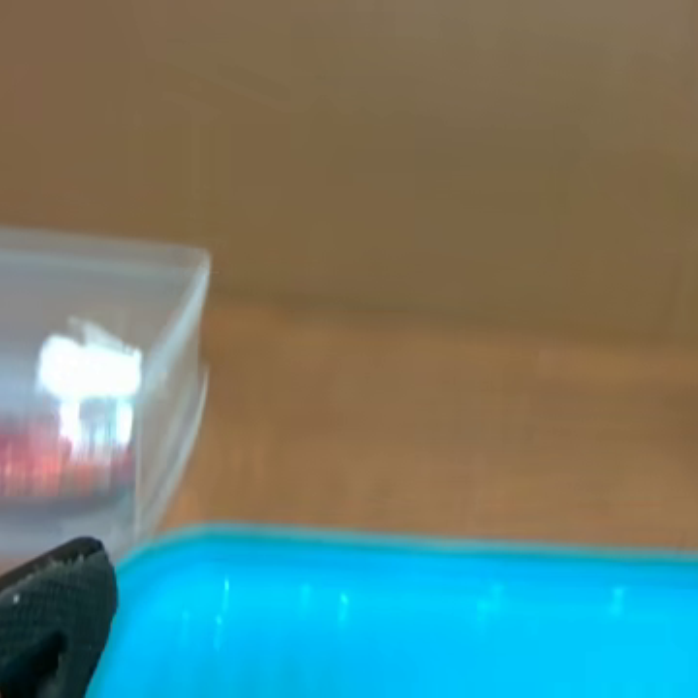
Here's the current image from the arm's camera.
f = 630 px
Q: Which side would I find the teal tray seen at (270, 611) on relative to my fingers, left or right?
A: left
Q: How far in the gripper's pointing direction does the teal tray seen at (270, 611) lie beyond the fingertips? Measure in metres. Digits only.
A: 0.142
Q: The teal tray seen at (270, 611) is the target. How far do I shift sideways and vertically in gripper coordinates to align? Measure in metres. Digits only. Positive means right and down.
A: -0.069, 0.170
